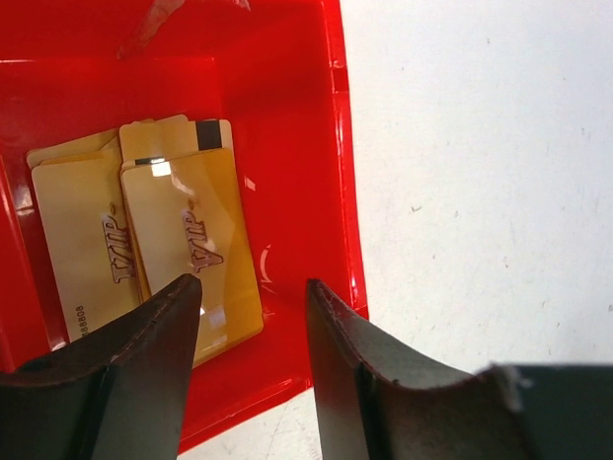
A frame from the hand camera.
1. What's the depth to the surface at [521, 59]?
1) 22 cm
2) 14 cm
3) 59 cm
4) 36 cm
4) 36 cm
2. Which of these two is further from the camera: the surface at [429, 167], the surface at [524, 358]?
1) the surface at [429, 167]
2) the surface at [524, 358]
2) the surface at [524, 358]
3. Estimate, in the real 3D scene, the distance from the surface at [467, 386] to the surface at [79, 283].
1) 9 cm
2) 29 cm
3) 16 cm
3) 16 cm
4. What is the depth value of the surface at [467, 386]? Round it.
4 cm.
